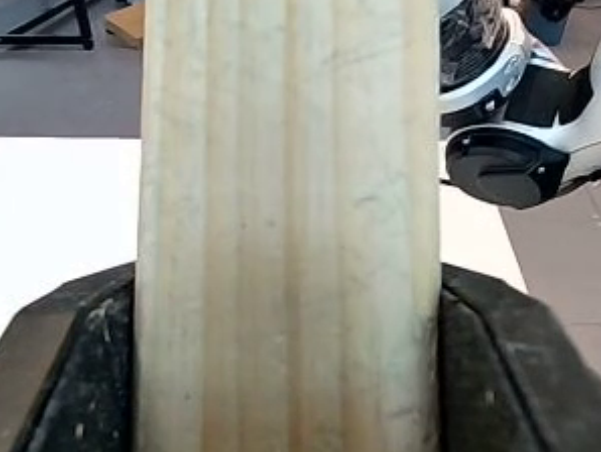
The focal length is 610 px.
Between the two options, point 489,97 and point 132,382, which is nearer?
point 132,382

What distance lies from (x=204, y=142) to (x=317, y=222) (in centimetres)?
1.9

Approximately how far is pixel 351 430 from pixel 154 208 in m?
0.039

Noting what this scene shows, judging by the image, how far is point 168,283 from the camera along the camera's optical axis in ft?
0.264

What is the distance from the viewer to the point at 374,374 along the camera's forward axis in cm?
7.9

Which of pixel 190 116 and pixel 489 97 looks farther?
pixel 489 97

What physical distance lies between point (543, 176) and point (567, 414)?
1.122 ft

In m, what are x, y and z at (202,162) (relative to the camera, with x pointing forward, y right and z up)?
(0.083, -0.013, 0.009)

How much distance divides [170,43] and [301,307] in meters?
0.041

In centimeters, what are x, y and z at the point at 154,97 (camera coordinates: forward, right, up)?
(8.5, -2.1, 1.8)

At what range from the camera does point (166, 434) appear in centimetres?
7.8

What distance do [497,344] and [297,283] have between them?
0.026 metres

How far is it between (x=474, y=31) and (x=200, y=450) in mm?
319

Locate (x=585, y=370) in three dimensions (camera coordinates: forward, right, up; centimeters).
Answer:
(6.4, 2.9, -1.5)

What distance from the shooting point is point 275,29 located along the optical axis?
8.6 centimetres

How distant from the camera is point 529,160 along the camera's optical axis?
0.373m

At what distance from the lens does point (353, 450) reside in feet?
0.256

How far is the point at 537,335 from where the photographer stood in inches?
2.73

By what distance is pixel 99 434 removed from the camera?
71 millimetres

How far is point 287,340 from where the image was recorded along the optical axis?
79mm
